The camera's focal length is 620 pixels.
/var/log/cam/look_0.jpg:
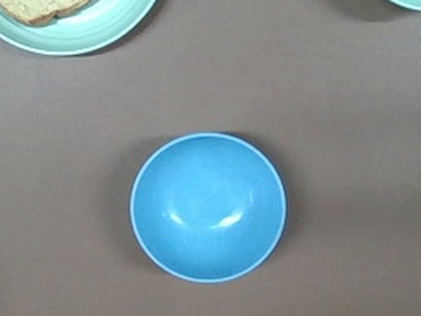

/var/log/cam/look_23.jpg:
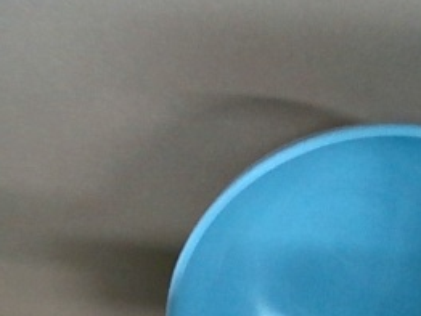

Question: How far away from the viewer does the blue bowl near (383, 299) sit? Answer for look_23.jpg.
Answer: 25.6 centimeters

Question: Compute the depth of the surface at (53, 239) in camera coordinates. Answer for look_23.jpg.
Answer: 25.3 centimeters

